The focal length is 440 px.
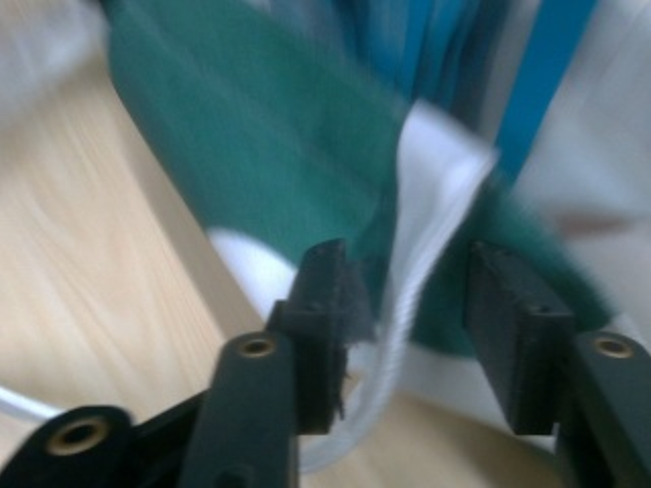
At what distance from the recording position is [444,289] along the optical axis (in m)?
0.129

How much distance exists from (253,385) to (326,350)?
16mm

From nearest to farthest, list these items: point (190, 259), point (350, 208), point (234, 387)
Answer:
1. point (234, 387)
2. point (350, 208)
3. point (190, 259)

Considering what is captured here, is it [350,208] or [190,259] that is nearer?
[350,208]

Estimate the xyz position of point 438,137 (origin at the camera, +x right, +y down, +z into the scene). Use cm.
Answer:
(3.0, -2.8, 11.3)

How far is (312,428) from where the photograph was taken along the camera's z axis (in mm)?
78

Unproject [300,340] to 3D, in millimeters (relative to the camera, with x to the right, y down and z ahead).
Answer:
(-4, 16, 75)

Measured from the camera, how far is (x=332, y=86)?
5.22 inches

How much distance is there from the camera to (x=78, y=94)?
0.250m

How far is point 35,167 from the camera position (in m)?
0.229

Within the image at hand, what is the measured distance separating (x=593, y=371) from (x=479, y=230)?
5.7 cm

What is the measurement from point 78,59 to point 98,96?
35mm

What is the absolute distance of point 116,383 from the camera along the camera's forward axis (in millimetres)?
177

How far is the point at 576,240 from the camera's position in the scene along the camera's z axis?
7.11 inches

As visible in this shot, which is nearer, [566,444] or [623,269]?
[566,444]

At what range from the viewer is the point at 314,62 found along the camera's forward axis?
135 millimetres

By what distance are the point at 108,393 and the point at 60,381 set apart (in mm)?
21

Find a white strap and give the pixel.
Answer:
(413, 253)
